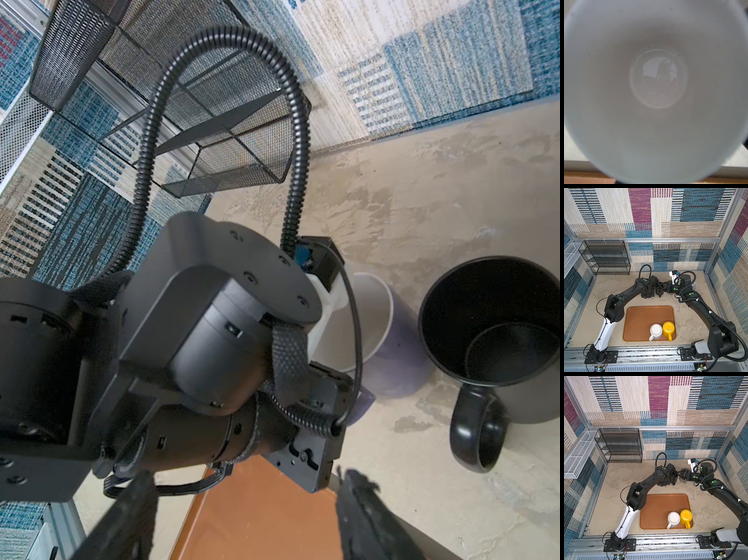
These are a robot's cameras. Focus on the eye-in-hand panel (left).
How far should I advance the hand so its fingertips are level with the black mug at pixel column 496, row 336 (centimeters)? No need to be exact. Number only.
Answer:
17
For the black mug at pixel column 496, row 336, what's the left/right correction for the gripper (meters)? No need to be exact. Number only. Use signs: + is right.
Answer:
0.21
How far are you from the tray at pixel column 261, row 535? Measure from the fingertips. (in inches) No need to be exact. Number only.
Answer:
13
